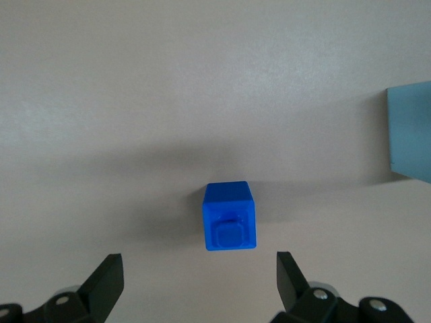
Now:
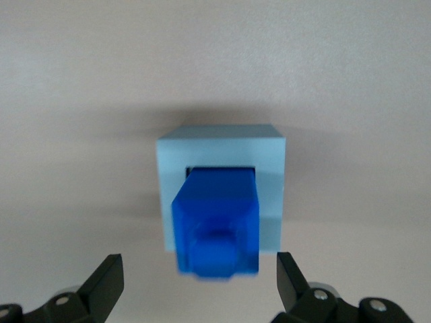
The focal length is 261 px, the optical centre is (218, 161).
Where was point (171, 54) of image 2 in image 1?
[377, 26]
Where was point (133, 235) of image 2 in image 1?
[340, 212]
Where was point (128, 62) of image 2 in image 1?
[336, 40]
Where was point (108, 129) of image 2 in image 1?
[316, 108]
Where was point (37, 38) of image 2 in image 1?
[248, 32]
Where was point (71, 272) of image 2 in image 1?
[274, 264]
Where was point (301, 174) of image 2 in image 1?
out of view
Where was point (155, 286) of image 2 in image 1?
[362, 263]
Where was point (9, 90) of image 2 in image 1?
[218, 85]
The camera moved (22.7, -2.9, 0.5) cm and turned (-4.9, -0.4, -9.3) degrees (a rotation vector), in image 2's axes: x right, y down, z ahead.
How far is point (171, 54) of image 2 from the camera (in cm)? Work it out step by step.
In image 1: (377, 26)
Lens distortion: small
Without the rotation = (377, 26) rotated by (4.9, 0.4, 9.3) degrees = (409, 25)
Disparity in x = 409 − 171 = 238 px
Pixels from centre = 409 − 218 = 191 px
Depth = (focal length × move right − pixels from centre × move ahead) / disparity = (261 × 22.7 − 191 × 0.5) / 238 = (5924.7 − 95.5) / 238 = 5829.2 / 238 = 24.5 cm
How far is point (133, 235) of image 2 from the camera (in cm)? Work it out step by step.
In image 1: (340, 212)
Lens distortion: small
Without the rotation = (340, 212) rotated by (4.9, 0.4, 9.3) degrees = (332, 208)
Disparity in x = 332 − 133 = 199 px
Pixels from centre = 332 − 218 = 114 px
Depth = (focal length × move right − pixels from centre × move ahead) / disparity = (261 × 22.7 − 114 × 0.5) / 199 = (5924.7 − 57) / 199 = 5867.7 / 199 = 29.5 cm
